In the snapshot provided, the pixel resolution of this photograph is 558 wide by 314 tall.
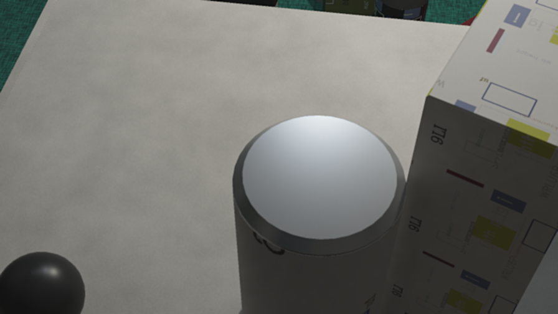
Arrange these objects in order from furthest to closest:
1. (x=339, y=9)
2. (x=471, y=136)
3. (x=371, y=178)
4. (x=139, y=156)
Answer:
(x=339, y=9)
(x=139, y=156)
(x=371, y=178)
(x=471, y=136)

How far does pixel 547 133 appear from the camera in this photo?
24.0 cm

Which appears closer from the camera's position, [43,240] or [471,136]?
[471,136]

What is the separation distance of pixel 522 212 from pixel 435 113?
0.163 ft

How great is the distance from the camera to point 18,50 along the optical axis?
106.8cm

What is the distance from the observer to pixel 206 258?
39.9 cm

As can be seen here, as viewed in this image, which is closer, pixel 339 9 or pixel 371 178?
pixel 371 178

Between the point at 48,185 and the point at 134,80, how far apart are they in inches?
3.64

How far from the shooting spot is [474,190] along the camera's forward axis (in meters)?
0.271

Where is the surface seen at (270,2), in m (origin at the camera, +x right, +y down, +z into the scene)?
(-0.010, -0.188, 0.910)

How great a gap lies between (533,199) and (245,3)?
70.8cm

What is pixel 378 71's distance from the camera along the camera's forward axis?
48.6 cm

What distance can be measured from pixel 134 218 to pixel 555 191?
239 millimetres

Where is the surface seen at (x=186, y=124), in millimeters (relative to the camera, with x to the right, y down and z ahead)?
(-57, -20, 457)

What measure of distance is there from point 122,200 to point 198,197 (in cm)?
4.3

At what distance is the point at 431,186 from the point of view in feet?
0.925

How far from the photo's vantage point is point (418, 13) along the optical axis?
0.951 metres

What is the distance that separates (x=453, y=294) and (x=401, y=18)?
2.208 ft

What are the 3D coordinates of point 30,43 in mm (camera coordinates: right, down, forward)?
(-166, -76, 501)

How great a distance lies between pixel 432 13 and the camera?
112.1 centimetres

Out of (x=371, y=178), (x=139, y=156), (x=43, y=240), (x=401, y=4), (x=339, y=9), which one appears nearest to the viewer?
(x=371, y=178)

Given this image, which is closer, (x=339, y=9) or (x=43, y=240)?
(x=43, y=240)

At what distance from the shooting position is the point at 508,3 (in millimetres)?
279
